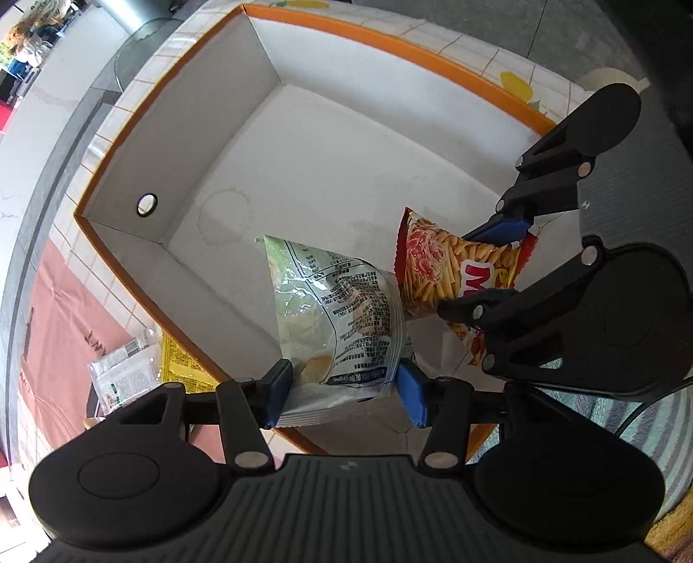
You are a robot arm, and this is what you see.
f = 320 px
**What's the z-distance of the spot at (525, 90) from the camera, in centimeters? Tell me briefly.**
25.6 cm from the camera.

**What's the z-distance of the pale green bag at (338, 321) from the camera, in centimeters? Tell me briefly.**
14.2 cm from the camera.

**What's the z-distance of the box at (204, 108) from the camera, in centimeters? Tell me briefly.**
23.4 cm from the camera.

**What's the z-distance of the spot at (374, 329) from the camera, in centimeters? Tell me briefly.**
13.8 cm from the camera.

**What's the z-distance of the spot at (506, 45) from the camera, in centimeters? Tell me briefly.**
71.0 cm from the camera.

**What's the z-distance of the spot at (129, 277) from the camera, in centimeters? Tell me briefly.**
17.1 cm from the camera.

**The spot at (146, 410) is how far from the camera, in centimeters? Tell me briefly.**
Maybe 7.6 cm.

